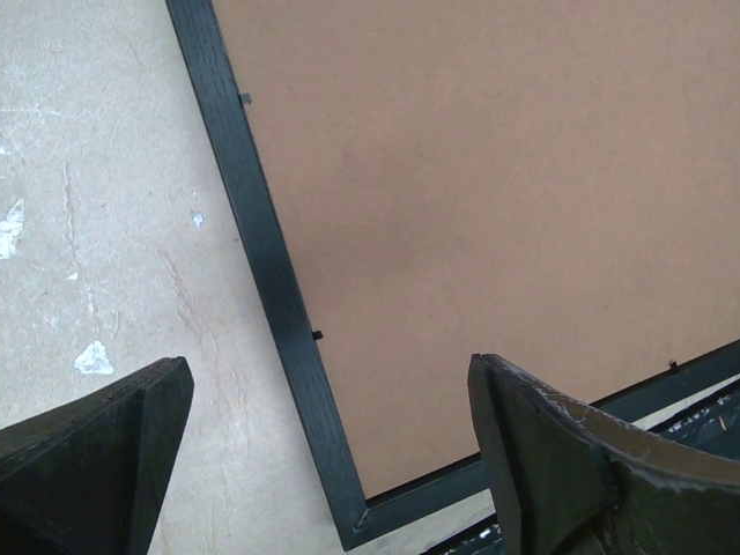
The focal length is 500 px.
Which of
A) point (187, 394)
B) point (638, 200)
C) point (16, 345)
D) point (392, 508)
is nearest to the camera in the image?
point (187, 394)

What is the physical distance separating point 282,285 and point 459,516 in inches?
7.05

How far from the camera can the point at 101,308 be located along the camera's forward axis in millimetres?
236

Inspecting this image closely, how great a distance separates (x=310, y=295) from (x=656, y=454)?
7.27 inches

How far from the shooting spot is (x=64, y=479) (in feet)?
0.271

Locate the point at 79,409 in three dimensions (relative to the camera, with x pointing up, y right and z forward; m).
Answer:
(-0.026, -0.058, 0.097)

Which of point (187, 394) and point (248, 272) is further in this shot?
point (248, 272)

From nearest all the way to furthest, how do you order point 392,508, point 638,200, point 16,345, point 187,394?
point 187,394 → point 16,345 → point 392,508 → point 638,200

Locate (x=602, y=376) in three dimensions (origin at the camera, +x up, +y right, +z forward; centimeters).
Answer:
(-5.9, 13.8, 29.6)

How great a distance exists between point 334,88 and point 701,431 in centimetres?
32.5

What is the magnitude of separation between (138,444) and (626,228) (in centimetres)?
28.0

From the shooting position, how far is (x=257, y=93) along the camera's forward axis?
0.238 meters

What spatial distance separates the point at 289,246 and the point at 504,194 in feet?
0.400

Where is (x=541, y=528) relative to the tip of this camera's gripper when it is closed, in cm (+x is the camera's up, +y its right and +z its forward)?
(-2.3, 4.6, -4.9)

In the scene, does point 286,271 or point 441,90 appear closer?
point 286,271

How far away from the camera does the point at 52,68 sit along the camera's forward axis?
0.224 m

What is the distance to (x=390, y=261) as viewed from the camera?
10.24 inches

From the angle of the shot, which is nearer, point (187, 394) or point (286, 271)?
point (187, 394)

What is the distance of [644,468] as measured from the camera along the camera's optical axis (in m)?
0.066

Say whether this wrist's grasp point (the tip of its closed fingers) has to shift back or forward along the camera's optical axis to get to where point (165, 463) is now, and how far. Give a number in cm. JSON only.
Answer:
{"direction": "back", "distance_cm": 2.1}

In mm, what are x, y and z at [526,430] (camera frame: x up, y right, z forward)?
(-33, 33, 106)

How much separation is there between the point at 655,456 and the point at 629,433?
0.014 meters

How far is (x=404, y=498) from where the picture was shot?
0.858ft

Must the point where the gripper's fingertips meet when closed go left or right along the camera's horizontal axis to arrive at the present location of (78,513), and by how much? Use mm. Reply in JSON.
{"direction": "left", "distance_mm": 41}

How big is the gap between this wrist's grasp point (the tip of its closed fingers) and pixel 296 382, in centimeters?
10.0

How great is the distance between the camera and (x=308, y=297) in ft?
0.796

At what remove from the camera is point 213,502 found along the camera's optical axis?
0.256 meters
